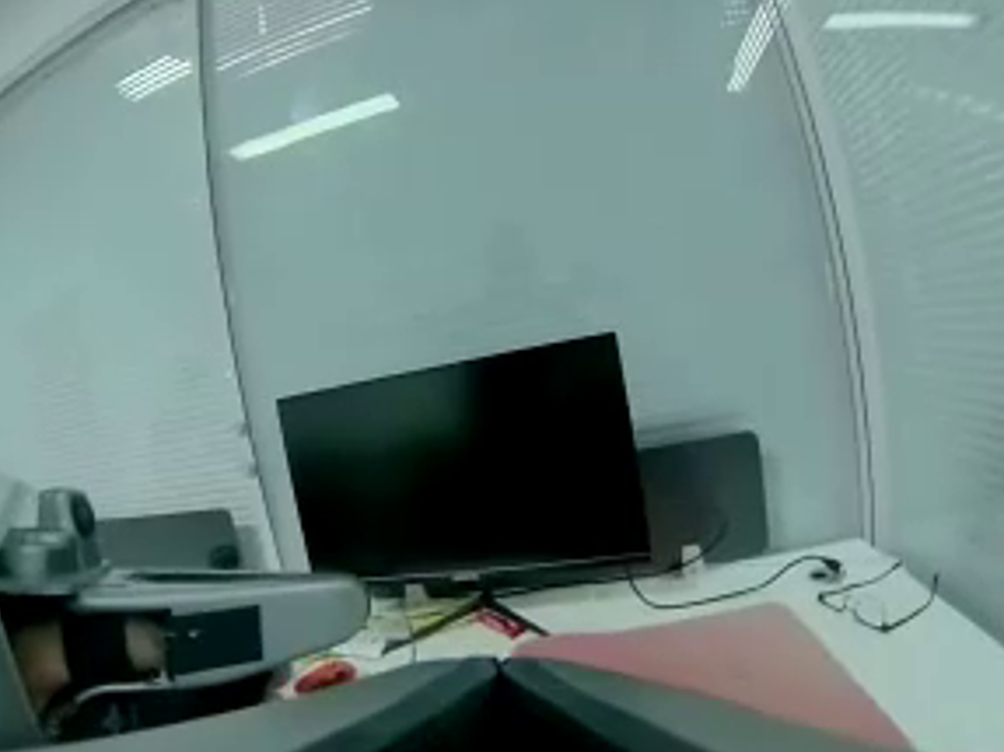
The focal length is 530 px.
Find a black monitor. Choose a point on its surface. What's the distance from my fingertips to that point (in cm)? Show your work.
Where the fingertips would meet: pixel (458, 659), depth ≈ 10.7 cm
Black monitor: pixel (488, 466), depth ≈ 85.2 cm
Ahead = object depth − fingertip depth = 85.2 − 10.7 = 74.5 cm
Right of the fingertips ≈ 0.2 cm
Down from the fingertips ≈ 3.8 cm
Total distance = √(ahead² + right² + down²) = √(74.5² + 0.2² + 3.8²) = 74.6 cm
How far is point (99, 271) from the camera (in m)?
1.173
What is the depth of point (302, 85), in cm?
102.3
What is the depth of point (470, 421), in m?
0.853
